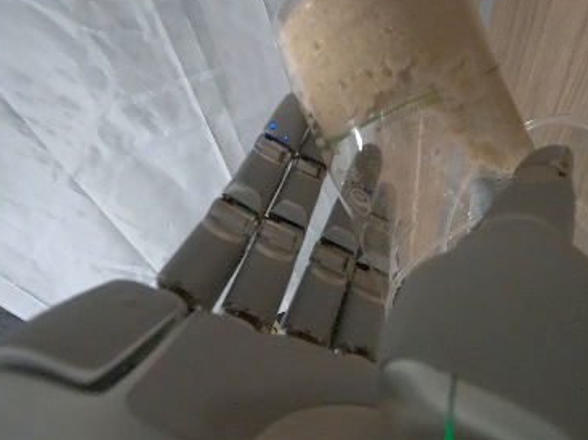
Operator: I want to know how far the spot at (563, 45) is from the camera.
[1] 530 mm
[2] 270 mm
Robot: 2
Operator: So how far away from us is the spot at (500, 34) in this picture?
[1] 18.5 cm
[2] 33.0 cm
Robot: 2
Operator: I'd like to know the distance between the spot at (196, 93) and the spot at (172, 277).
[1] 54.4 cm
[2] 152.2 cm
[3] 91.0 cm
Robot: 1
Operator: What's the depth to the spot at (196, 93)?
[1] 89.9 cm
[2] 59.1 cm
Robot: 2
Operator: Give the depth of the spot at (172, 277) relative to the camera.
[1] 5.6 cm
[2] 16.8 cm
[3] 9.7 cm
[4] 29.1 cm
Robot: 3
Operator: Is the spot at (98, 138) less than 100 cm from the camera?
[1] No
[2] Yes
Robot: 2
